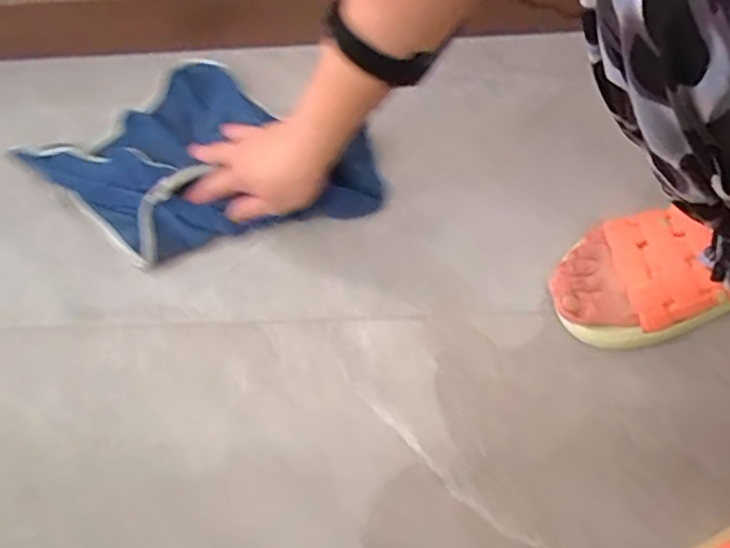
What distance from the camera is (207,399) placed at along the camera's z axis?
50.2 cm

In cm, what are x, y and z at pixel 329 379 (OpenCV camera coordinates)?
(-2.9, 8.6, 50.3)

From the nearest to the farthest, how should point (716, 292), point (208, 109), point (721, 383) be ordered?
1. point (716, 292)
2. point (721, 383)
3. point (208, 109)

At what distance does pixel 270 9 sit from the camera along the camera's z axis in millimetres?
690

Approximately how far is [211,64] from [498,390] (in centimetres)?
46.2

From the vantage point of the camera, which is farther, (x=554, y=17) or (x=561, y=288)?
(x=554, y=17)

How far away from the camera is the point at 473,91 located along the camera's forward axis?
642 mm

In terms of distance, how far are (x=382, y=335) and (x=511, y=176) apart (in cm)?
21.9

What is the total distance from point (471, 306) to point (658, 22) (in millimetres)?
369

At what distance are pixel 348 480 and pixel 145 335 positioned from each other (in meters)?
0.218

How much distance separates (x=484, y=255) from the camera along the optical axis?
0.564 meters

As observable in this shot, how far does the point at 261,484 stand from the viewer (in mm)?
461

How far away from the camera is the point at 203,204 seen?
552 mm

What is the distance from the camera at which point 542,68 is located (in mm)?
648

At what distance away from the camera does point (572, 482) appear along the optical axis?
0.466 metres

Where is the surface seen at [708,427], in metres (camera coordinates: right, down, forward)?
(0.274, 0.123, 0.490)

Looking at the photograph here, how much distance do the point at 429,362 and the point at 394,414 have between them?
2.05 inches

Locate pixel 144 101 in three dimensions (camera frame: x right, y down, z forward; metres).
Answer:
(-0.260, -0.203, 0.714)

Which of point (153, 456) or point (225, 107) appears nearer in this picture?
point (153, 456)

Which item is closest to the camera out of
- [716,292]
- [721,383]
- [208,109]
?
[716,292]

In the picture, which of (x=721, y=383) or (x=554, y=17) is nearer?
(x=721, y=383)

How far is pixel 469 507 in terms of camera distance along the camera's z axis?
460 millimetres

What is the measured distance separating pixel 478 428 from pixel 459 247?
16.8 cm
